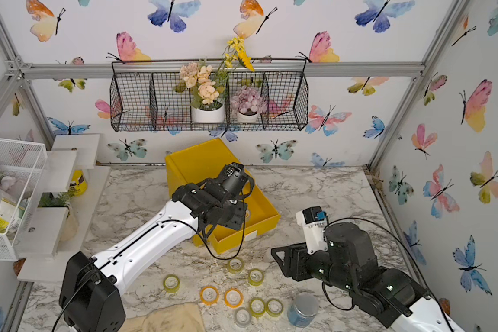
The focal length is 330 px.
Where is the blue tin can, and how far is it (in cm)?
(303, 309), 81.2 cm
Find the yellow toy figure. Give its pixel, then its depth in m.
(80, 185), 1.101 m
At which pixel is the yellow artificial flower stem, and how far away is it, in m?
(235, 49), 0.833 m
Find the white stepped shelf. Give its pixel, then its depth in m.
(67, 195), 0.979 m
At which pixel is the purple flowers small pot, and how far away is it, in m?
(247, 103), 0.889 m
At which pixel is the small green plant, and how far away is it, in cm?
(47, 199), 98.8 cm
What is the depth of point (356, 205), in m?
1.127
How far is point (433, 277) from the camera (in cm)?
98.1
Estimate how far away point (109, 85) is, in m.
0.909
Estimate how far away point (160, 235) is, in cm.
52.5
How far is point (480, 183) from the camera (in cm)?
77.9
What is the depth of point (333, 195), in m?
1.156
